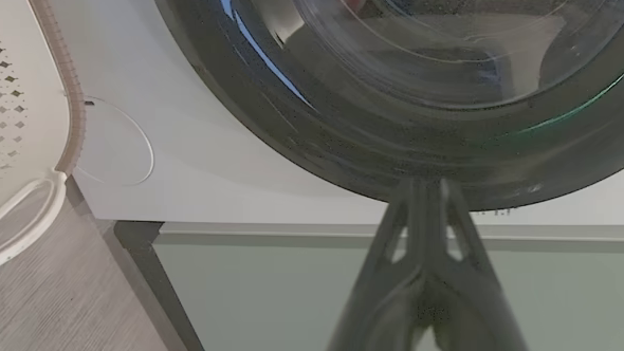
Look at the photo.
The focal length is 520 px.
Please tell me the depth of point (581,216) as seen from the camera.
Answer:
It's 47.2 cm away.
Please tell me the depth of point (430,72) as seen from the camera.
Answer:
It's 45.4 cm away.
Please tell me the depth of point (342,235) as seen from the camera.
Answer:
It's 61.5 cm away.
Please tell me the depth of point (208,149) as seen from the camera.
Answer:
It's 56.5 cm away.
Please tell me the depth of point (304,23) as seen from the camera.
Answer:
It's 45.6 cm away.
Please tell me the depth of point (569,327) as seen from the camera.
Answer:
It's 58.1 cm away.
